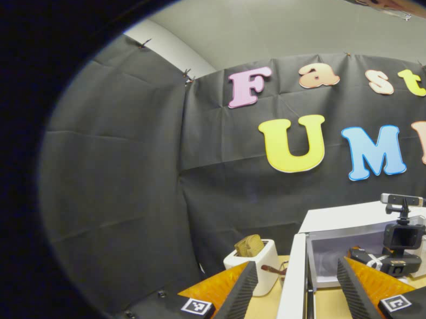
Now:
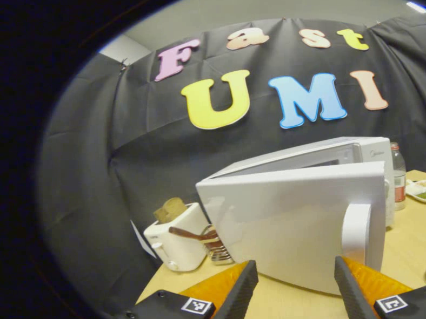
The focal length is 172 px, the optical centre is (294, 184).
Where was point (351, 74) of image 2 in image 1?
[412, 125]
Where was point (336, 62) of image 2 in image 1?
[399, 111]
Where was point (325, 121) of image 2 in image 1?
[387, 175]
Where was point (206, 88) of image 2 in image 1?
[283, 129]
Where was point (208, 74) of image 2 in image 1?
[284, 112]
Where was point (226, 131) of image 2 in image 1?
[300, 176]
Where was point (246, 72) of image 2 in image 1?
[321, 117]
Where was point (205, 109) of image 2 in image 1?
[282, 151]
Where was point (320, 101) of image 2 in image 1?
[385, 156]
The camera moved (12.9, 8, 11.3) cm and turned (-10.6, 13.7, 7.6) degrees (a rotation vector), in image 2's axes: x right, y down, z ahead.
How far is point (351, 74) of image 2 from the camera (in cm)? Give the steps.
Match in image 1: (412, 125)
Lens distortion: too large to triangulate
Depth ~ 80.5 cm
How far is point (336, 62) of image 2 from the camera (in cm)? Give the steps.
Match in image 1: (399, 111)
Lens distortion: too large to triangulate
Depth ~ 78.5 cm
